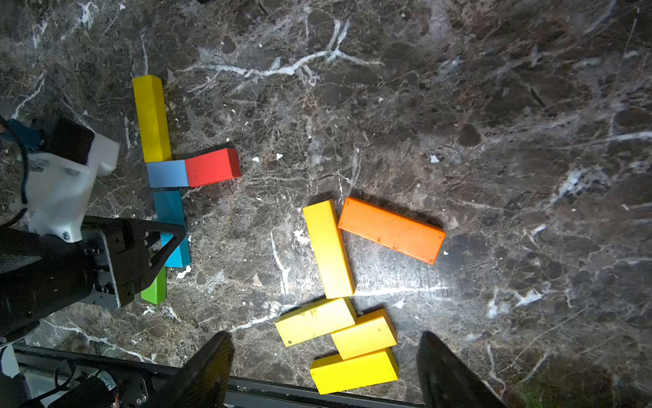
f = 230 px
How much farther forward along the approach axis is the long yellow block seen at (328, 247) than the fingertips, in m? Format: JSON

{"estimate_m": 0.119}

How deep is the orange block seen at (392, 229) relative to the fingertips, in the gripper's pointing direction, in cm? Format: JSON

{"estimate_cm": 10.9}

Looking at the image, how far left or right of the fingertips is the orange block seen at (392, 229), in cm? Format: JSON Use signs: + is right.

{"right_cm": 5.9}

